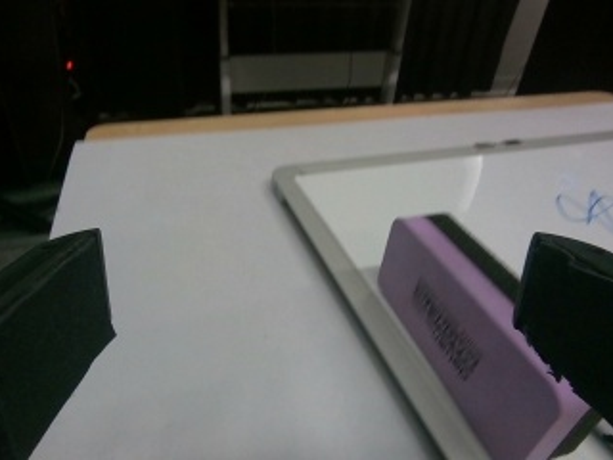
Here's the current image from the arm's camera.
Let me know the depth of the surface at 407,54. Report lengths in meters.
2.285 m

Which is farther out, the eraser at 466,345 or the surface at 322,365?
the surface at 322,365

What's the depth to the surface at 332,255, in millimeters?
263 mm

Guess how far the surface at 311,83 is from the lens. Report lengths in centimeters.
179.9 cm

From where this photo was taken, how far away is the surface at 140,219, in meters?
0.297 m

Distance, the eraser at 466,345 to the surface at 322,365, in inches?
2.7 in

